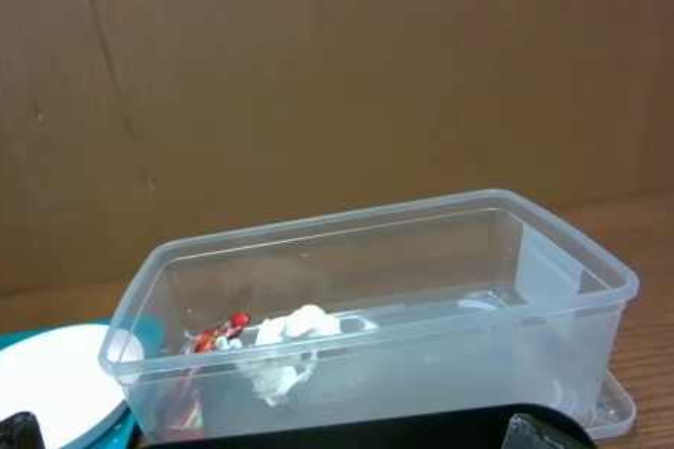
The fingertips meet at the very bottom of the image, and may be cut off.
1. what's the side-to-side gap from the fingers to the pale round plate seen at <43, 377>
Left 8.5 in.
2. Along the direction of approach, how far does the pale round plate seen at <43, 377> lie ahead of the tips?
Roughly 11.5 in.
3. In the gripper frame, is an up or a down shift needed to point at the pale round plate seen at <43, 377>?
Down.
